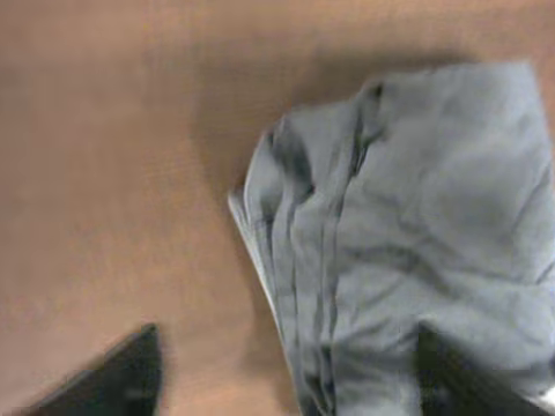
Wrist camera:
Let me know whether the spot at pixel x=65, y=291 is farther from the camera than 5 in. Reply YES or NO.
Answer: YES
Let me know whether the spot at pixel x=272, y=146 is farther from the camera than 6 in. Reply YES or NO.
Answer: YES
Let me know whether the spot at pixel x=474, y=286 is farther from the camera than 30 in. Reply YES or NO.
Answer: NO
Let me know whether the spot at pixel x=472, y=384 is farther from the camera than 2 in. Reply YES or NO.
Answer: YES
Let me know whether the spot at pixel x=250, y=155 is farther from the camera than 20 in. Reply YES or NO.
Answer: NO
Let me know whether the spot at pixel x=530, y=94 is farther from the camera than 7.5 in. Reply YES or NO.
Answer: YES
